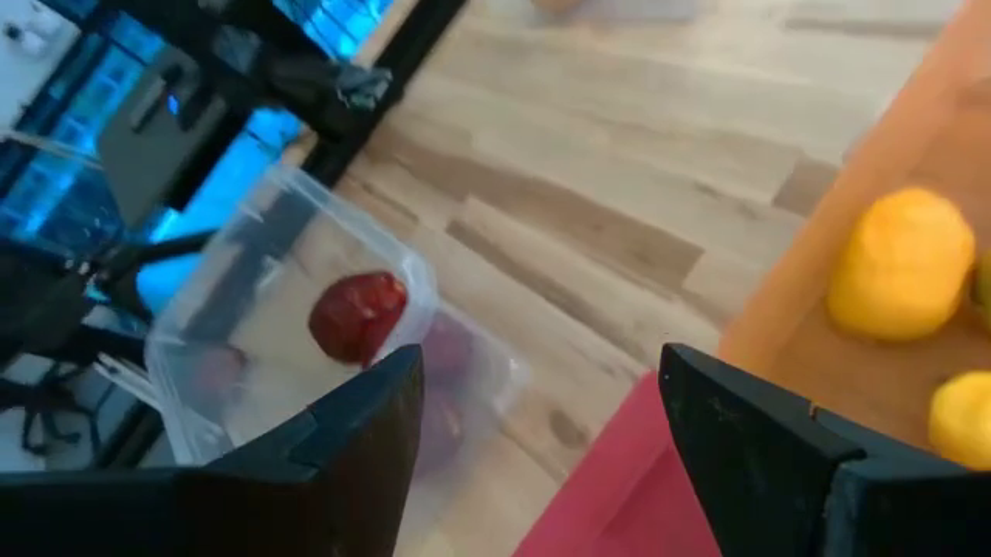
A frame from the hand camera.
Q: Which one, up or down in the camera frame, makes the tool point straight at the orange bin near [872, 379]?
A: Down.
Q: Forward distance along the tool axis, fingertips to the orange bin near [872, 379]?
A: Roughly 129 millimeters.
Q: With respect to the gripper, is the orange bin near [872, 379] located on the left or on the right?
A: Right.
